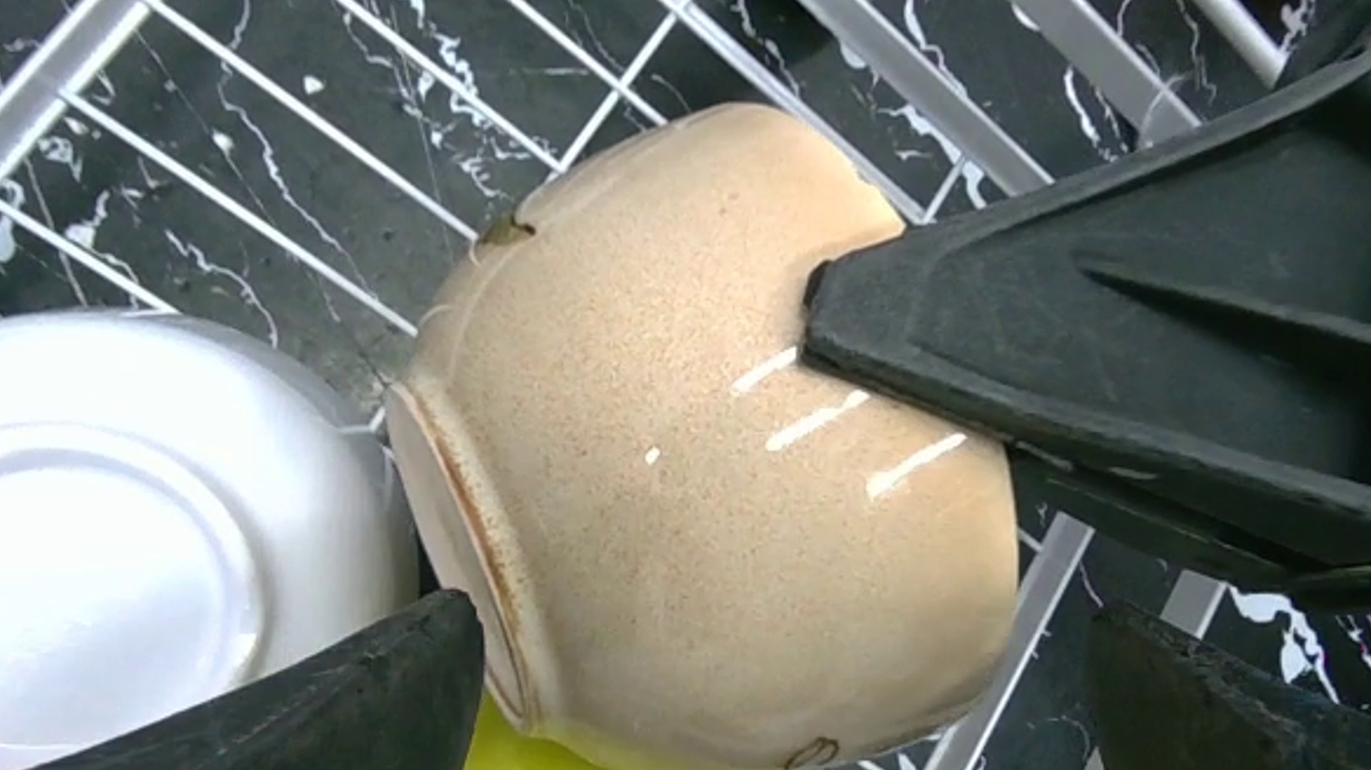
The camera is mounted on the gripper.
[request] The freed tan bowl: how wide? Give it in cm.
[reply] 6.5 cm
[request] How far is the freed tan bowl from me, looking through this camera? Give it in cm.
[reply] 12.6 cm
